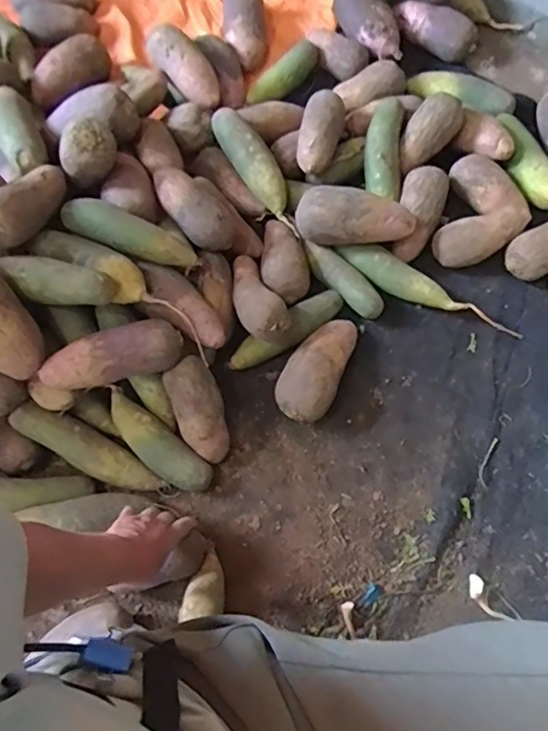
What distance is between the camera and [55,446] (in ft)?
2.426

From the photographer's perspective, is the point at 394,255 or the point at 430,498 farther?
the point at 394,255

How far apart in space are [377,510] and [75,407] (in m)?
0.434

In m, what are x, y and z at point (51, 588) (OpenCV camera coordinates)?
(-0.169, 0.170, 0.425)

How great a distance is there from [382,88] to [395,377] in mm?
492

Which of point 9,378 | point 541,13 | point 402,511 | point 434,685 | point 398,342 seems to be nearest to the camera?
point 434,685

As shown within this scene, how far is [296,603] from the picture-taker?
723mm

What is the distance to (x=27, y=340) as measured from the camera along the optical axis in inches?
26.01

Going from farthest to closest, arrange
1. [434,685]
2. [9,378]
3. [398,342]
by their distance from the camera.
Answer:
[398,342], [9,378], [434,685]

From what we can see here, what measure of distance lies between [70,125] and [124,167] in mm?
89

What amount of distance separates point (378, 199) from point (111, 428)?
1.633ft

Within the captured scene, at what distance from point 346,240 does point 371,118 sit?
0.720 feet

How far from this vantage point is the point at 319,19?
1.017m

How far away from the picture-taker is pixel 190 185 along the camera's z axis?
2.582ft

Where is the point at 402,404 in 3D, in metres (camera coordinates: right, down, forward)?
(0.187, 0.056, 0.811)

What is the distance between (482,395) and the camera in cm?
80.9

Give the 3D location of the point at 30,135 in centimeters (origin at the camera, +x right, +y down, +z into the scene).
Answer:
(-32.8, -31.1, 75.5)

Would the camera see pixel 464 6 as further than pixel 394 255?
Yes

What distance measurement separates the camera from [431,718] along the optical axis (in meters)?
0.355

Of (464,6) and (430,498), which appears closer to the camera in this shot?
(430,498)

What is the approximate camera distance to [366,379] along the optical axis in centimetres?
82.4

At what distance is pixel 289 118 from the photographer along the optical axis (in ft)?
3.001

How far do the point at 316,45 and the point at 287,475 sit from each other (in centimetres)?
71.3
